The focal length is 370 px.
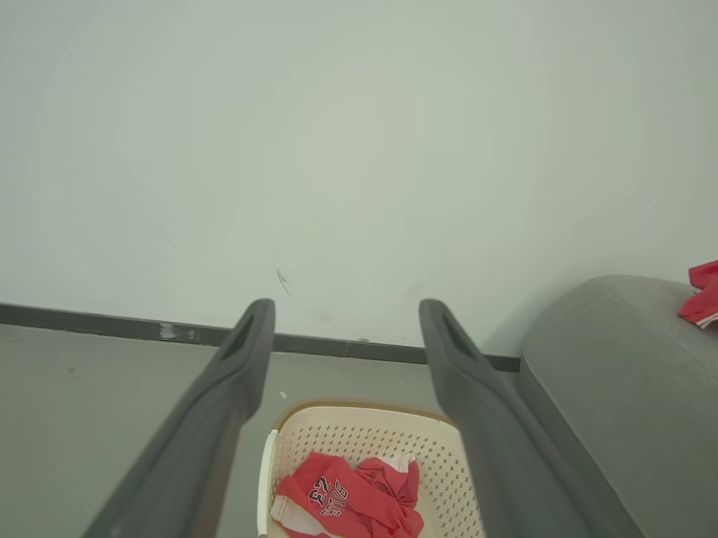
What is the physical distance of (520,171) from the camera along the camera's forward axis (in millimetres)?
612

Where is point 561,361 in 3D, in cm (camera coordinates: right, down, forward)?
(37.2, 17.1, 68.2)

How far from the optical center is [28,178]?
0.52m

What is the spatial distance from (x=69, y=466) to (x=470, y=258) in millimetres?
707

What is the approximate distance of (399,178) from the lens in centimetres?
59.3

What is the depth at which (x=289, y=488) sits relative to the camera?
48.8cm

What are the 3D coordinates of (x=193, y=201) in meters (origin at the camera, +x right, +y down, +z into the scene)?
(-0.260, -0.106, 0.570)

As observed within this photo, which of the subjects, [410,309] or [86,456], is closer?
[86,456]

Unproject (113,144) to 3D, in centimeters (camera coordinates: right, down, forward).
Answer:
(-35.0, -17.7, 50.6)

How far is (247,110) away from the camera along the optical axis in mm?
507

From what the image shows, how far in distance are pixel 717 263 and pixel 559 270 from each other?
0.24 metres

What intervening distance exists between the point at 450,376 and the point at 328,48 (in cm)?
51.0

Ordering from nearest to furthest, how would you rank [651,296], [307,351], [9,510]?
[9,510] < [651,296] < [307,351]

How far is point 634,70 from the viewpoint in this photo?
1.780ft

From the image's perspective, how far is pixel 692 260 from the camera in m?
0.78

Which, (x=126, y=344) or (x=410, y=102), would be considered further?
(x=126, y=344)

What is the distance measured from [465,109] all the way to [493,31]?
106 millimetres

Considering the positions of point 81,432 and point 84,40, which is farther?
point 81,432

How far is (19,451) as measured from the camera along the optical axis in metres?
0.48

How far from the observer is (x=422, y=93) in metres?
0.52

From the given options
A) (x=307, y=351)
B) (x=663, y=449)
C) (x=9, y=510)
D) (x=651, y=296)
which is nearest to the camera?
(x=9, y=510)

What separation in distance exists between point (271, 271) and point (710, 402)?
0.66 m

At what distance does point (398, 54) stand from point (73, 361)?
0.72m
